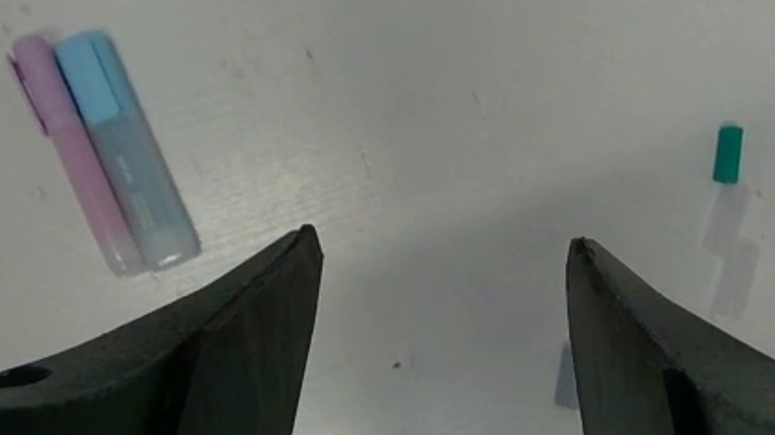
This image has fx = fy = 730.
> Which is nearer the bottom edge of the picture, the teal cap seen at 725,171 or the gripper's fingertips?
the gripper's fingertips
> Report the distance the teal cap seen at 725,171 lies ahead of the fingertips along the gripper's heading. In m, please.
0.168 meters
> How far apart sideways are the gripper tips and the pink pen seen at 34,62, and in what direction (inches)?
left 8.0 inches
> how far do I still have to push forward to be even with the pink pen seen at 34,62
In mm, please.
170 millimeters
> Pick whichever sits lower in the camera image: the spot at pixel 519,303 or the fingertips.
the spot at pixel 519,303
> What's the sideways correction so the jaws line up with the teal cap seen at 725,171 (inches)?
right 5.6 inches
